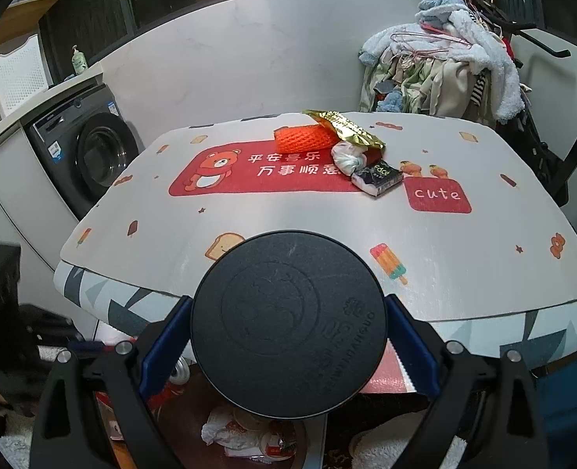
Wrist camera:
Q: In terms of distance from the camera, does the white crumpled wad at column 348, row 158 exceed the spot at column 462, row 142? Return a boolean.
A: false
Q: Camera distance of the gold wrapper? Roughly is fine.
A: 0.33 metres
Q: Give me the depth of the spot at column 226, row 247. Roughly is fine.
A: 0.28 metres
Q: what depth is the spot at column 460, row 153 at
Roughly is fine.
A: 0.35 metres
Q: Give a pixel on a small dark packet, and its distance along the optical axis in meters.
A: column 378, row 175, 0.30 metres
Q: Any table in view? Return a boolean.
A: true
